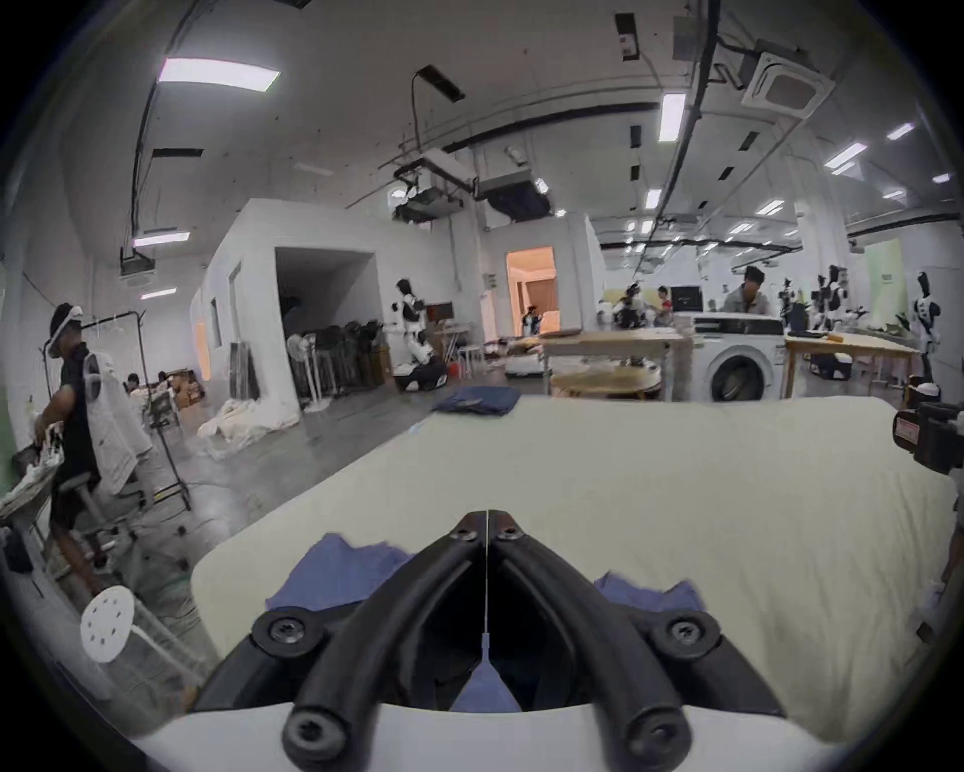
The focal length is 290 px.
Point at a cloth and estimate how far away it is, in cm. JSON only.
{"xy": [483, 400], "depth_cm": 96.3}
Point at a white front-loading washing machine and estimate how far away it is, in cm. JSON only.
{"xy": [731, 371], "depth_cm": 113.1}
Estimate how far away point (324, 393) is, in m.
4.252
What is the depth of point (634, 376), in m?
1.755
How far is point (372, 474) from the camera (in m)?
0.608
